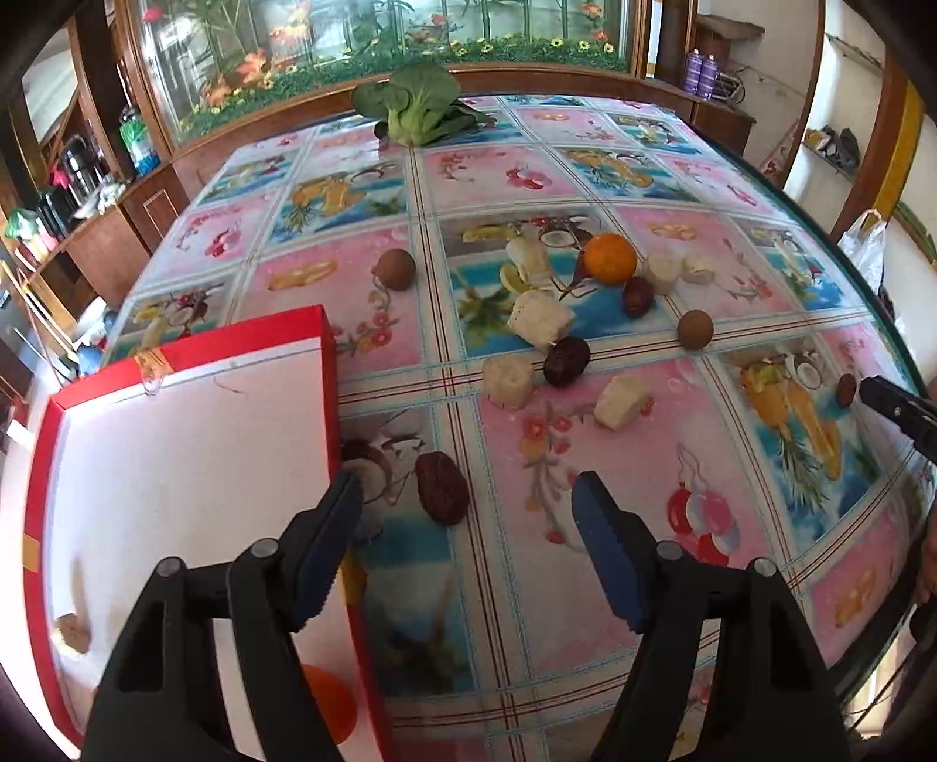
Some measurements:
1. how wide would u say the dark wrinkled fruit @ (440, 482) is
approximately 1.8 centimeters
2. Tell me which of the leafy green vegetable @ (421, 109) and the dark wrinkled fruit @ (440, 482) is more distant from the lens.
the leafy green vegetable
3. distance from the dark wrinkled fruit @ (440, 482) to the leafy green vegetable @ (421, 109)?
approximately 37.7 centimeters
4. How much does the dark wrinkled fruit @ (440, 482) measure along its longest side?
approximately 2.9 centimeters
